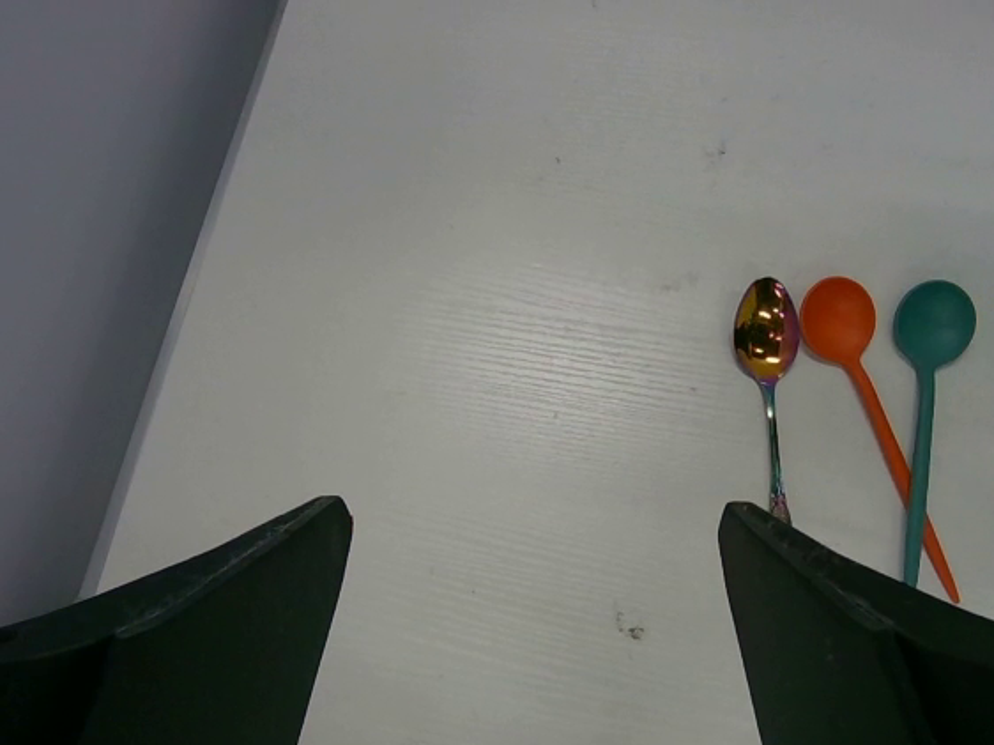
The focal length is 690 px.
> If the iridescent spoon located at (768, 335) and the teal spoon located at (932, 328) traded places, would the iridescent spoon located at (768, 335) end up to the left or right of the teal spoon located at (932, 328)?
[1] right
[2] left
[1]
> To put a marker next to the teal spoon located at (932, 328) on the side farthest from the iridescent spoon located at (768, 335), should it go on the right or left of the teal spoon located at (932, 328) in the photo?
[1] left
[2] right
[2]
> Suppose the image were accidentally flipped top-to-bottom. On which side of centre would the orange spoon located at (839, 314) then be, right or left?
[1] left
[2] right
[2]
